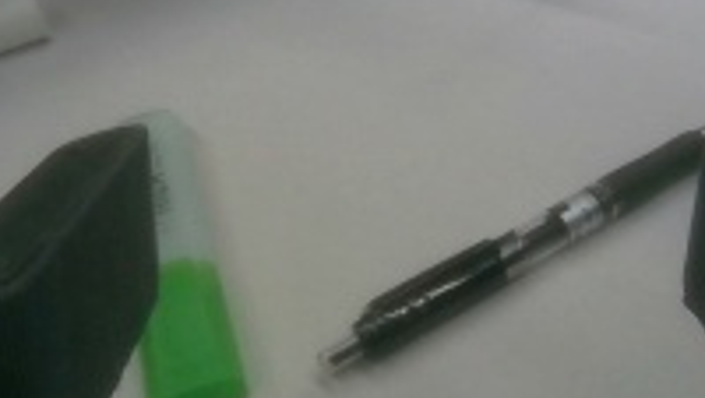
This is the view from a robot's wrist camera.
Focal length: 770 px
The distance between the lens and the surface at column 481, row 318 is 20.7cm.
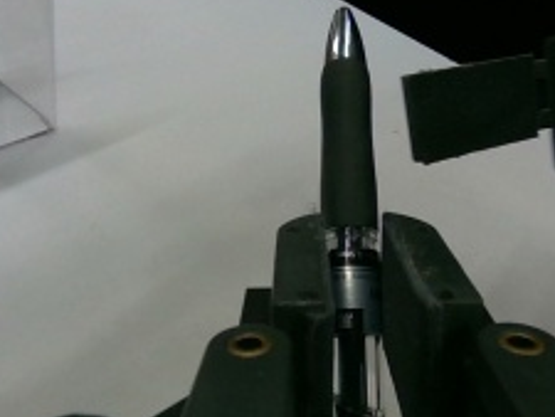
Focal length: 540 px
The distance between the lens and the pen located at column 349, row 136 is 9.9cm.
